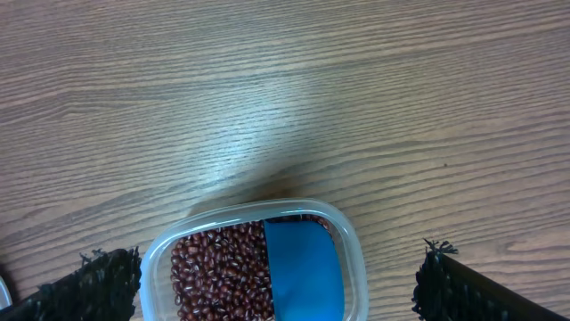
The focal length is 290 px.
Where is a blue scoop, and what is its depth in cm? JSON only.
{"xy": [307, 289], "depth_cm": 18.6}
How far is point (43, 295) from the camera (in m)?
0.061
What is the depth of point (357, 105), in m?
0.276
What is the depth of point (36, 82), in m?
0.262
